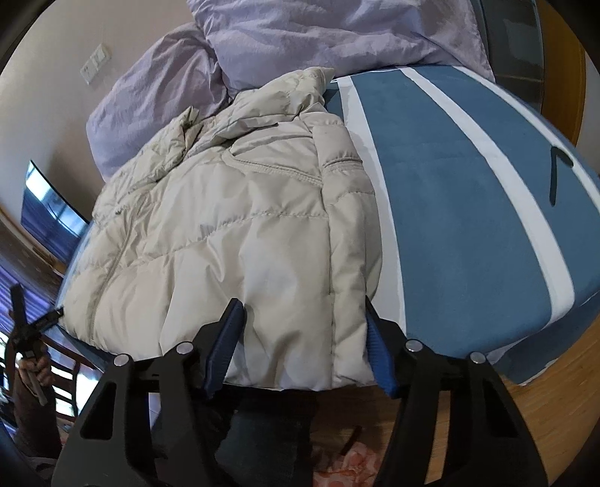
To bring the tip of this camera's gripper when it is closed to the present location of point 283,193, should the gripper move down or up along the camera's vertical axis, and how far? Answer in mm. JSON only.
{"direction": "up", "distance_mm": 69}

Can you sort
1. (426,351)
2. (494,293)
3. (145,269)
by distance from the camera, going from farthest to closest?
(145,269), (494,293), (426,351)

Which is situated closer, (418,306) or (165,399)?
(165,399)

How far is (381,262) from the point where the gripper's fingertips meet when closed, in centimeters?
5.6

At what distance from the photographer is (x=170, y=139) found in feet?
0.990

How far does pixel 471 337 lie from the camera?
0.091 meters

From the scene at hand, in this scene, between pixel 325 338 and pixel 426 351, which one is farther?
pixel 325 338

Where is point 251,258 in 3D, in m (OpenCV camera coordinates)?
(-0.026, 0.007, 0.123)

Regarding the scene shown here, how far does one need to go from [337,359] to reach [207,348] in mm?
55

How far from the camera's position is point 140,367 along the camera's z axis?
6.4 cm

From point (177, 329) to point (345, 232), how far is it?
0.368 ft

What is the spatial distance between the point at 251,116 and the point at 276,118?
1.20 inches

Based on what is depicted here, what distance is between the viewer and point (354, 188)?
0.447 ft

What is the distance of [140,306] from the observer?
0.469 ft

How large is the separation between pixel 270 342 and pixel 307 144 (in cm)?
15.1

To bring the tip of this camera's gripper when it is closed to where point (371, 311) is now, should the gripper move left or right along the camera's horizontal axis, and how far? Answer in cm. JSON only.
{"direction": "right", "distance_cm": 3.2}

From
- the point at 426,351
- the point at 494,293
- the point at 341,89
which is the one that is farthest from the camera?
the point at 341,89

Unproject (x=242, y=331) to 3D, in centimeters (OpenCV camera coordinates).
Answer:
(-2.9, 4.3, 10.7)

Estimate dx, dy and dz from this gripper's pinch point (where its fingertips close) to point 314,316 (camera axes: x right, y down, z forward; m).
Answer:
(0.006, -0.005, -0.030)

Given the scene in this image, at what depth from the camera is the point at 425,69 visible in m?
0.292

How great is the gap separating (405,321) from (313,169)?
0.116 m

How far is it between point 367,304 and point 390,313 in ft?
0.077

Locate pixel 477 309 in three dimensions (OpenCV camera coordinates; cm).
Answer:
(9.9, 3.6, 9.6)

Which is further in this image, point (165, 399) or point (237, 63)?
point (237, 63)

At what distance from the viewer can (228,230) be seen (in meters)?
0.142

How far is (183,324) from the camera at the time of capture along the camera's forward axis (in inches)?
4.61

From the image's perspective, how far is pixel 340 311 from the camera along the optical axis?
0.100 meters
